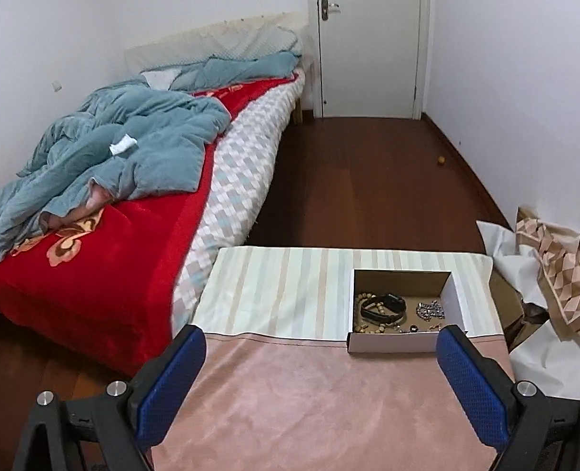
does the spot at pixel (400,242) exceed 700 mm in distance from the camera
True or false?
True

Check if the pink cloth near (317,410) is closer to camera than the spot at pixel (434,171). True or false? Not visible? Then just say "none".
True

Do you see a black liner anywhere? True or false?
False

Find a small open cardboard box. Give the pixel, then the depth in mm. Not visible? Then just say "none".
(457,300), 401 mm

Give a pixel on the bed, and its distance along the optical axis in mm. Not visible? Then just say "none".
(94,230), 680 mm

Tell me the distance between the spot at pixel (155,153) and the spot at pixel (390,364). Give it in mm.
788

